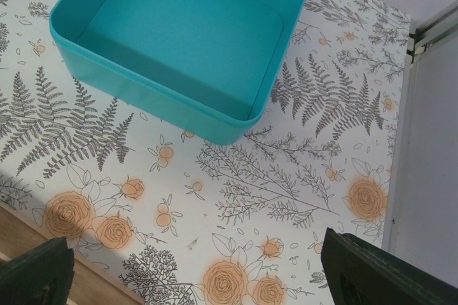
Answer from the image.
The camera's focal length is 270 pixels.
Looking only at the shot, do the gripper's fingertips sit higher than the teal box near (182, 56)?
no
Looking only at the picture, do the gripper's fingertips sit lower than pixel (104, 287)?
no
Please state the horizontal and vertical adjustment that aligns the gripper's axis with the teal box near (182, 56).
2.4 centimeters to the left; 4.2 centimeters up
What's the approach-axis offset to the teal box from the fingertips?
22.6 centimeters
